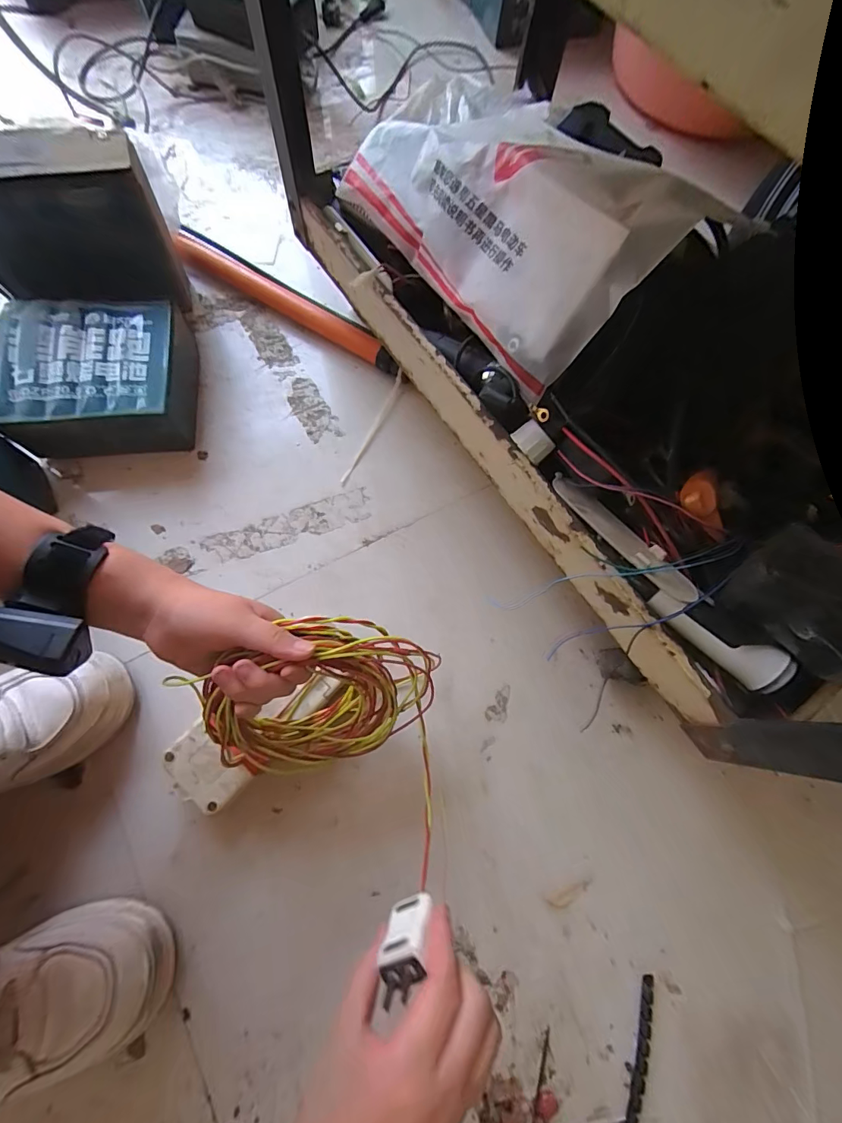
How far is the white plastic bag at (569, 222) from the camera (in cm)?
36.9
